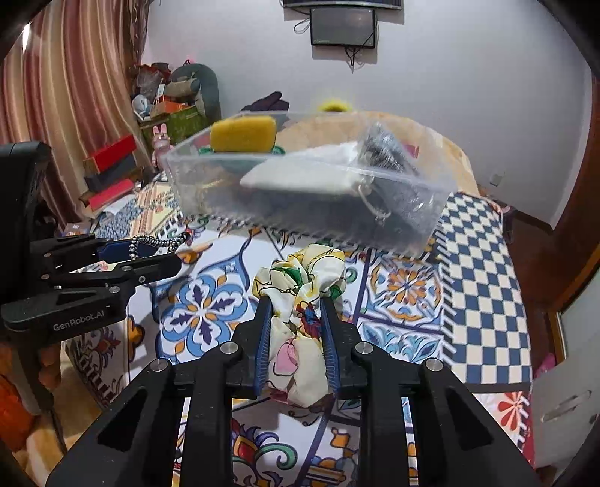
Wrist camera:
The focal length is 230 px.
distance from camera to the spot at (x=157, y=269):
14.4 cm.
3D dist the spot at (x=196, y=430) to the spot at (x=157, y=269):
13.0 cm.
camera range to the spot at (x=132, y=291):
11.9 cm.
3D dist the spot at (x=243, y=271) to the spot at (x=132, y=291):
8.8 cm.
